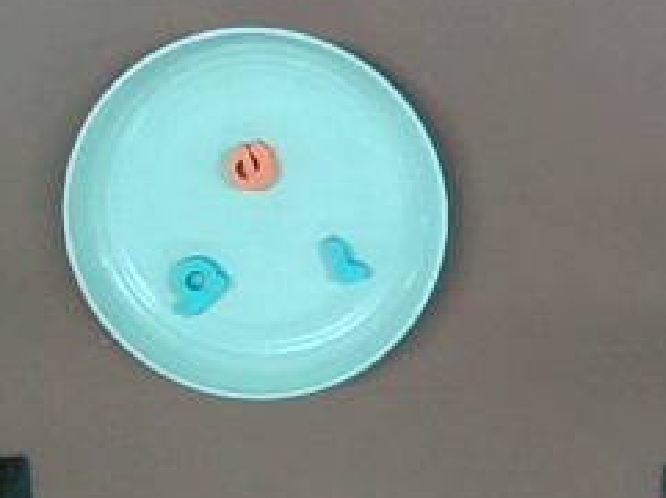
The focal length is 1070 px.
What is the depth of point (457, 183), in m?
0.574
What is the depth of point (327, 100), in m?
0.561
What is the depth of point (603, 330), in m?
0.588
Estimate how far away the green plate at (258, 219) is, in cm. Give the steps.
Real size ≈ 19.7 cm
Opposite edges: (64, 213), (446, 213)
Size in the image = 446 - 64 = 382 px
Distance from the camera = focal length · real size / size in the image = 1070 · 19.7 / 382 = 55.2 cm
